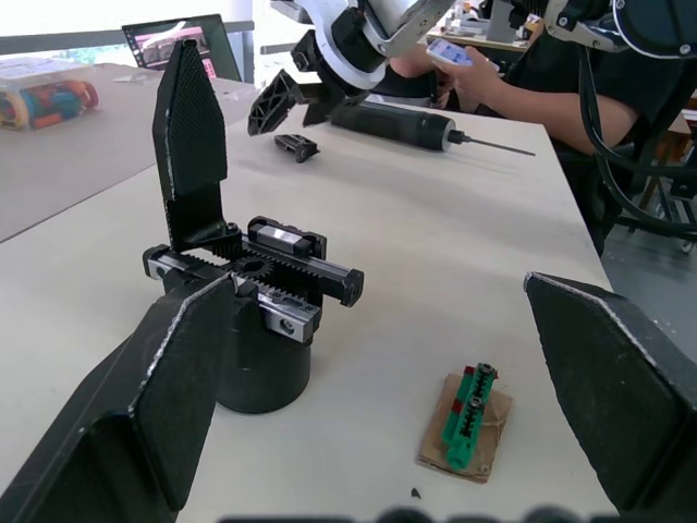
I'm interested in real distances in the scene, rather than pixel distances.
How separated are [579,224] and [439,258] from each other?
0.15m

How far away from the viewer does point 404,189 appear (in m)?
0.40

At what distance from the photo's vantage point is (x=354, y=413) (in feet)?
0.62

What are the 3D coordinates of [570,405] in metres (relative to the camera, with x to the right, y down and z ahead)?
(0.044, 0.030, 0.084)

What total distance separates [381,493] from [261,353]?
2.70 inches

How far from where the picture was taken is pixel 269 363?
163 mm

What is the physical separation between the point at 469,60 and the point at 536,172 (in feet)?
1.21

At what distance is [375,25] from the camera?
288mm

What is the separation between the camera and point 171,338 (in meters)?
0.07

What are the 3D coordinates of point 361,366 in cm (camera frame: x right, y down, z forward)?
(0.7, 5.4, 21.1)

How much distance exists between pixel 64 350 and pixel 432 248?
230 millimetres

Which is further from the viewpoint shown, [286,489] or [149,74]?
[149,74]

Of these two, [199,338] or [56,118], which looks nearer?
[199,338]

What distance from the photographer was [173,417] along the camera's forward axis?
6.7 centimetres

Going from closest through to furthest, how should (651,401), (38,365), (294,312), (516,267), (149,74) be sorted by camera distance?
(651,401), (294,312), (38,365), (516,267), (149,74)

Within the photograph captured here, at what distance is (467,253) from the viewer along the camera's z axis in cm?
30.9

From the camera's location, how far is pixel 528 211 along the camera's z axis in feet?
1.23

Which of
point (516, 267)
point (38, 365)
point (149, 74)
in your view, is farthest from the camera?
point (149, 74)

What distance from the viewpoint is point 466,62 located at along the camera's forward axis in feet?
2.41

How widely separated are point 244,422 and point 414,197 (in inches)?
10.05

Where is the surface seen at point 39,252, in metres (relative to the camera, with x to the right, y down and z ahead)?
(-0.200, -0.002, 0.279)

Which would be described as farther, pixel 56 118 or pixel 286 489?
pixel 56 118

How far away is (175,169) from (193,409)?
3.82 inches
